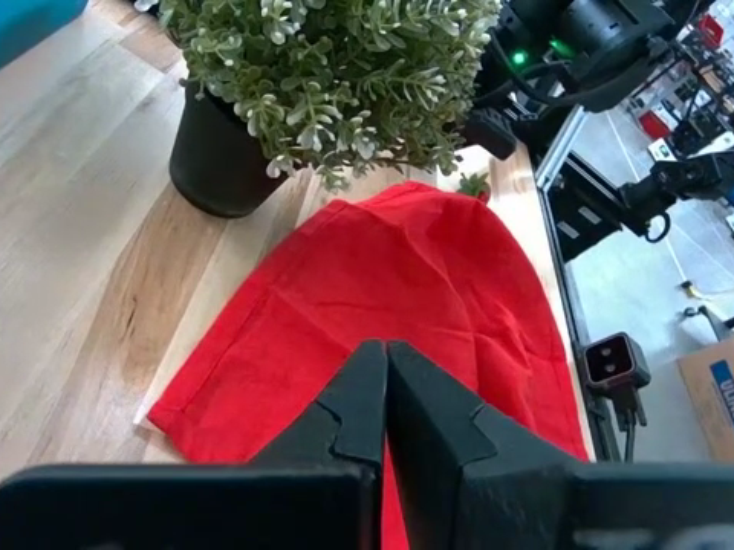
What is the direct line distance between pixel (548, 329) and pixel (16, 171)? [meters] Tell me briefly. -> Roughly 0.432m.
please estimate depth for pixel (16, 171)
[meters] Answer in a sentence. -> That's 0.249m.
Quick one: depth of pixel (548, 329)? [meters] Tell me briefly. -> Depth: 0.473m.
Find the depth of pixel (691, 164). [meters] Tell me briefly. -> Maybe 0.784m.
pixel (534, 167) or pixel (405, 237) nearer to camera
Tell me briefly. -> Pixel (405, 237), it seems.
